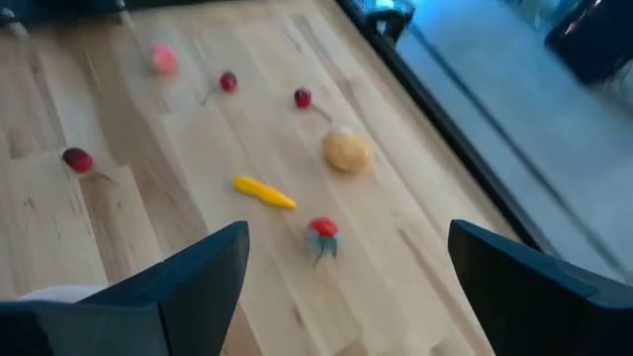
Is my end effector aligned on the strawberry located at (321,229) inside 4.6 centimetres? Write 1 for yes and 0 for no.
0
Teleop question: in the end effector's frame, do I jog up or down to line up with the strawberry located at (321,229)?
Move down.
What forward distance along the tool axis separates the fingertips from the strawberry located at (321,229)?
17.1 centimetres more.
